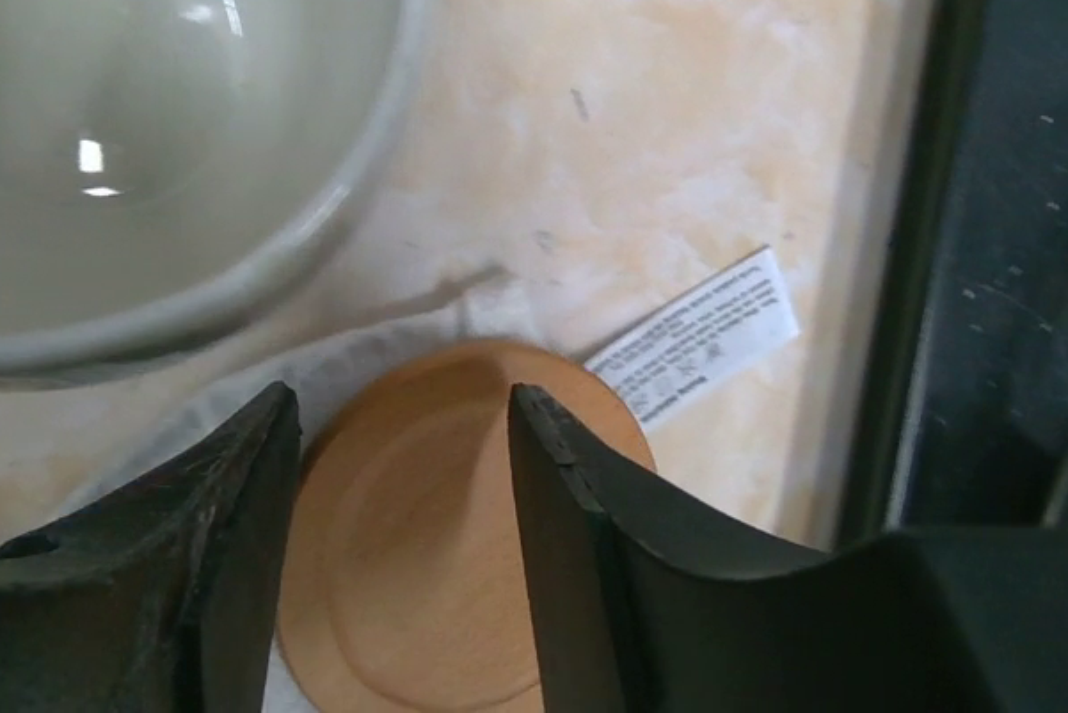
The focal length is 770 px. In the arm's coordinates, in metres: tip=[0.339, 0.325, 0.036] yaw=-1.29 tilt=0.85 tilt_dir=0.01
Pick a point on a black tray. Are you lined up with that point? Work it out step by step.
Black tray: pixel (1052, 64)
Spot straight below the gripper: (408, 397)
Error right in the image ≈ 0.193 m
Error up in the image ≈ 0.081 m
Image right, in the arm's axes = (cos(yaw), sin(yaw)) = (cos(-1.29), sin(-1.29)) = (0.277, -0.961)
Image up, in the arm's axes = (-sin(yaw), cos(yaw)) = (0.961, 0.277)
Move = error right * image right + error up * image up = 0.193 * (0.277, -0.961) + 0.081 * (0.961, 0.277) = (0.131, -0.163) m
New position = tip + move = (0.339, 0.325) + (0.131, -0.163) = (0.470, 0.162) m
Length of the move = sqrt(0.131^2 + (-0.163)^2) = 0.209 m
Lined up (within 0.02 m)? 0.209 >= 0.02, so no
